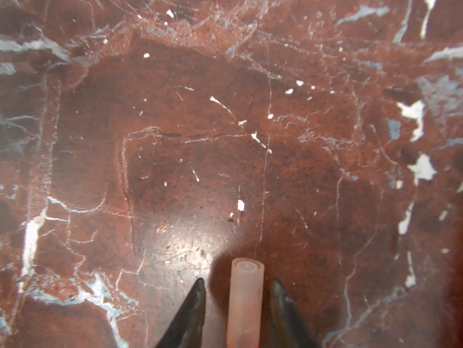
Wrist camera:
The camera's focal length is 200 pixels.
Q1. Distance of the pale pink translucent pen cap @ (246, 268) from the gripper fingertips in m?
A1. 0.011

